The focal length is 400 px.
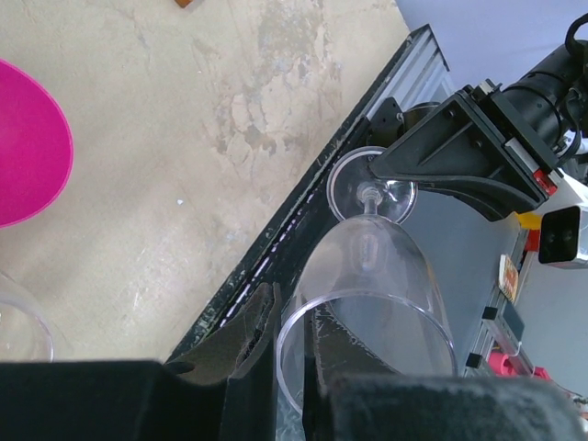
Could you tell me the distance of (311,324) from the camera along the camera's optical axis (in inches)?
3.88

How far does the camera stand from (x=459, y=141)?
10.62 inches

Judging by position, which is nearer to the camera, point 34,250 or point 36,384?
point 36,384

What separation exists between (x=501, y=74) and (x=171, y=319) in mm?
695

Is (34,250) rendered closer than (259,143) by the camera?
Yes

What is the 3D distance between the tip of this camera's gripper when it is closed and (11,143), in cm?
21.7

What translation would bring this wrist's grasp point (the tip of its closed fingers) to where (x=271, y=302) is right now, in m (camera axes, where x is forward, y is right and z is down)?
(-0.029, -0.007, -0.002)

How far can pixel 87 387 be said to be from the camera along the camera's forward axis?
32mm

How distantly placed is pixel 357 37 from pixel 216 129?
303 millimetres

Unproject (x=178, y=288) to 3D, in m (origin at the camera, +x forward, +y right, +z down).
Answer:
(0.412, -0.118, 0.070)

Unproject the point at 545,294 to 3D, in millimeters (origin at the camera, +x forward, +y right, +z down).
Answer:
(2491, 1655, 487)

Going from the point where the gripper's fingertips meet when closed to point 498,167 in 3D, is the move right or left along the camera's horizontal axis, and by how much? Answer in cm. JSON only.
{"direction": "right", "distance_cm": 14.2}

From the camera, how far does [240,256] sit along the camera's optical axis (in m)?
0.459

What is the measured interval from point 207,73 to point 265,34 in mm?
105

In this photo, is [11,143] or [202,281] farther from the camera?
[202,281]

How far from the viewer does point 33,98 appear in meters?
0.208

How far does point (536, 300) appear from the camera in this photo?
2.506 m

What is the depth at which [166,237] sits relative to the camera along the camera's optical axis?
0.406m

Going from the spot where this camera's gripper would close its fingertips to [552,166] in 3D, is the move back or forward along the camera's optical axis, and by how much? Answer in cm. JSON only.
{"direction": "forward", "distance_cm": 11.3}

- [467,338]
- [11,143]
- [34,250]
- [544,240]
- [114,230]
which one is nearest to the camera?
[11,143]

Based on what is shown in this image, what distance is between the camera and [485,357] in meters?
0.798

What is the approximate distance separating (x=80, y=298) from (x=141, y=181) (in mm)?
119

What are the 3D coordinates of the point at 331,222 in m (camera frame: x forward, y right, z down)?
(0.546, 0.052, 0.003)

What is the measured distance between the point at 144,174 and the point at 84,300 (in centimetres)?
12.9

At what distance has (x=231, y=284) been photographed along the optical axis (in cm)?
45.1

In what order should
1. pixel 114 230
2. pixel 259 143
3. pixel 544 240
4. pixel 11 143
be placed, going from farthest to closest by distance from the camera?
pixel 259 143
pixel 114 230
pixel 544 240
pixel 11 143

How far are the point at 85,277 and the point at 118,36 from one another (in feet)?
0.750
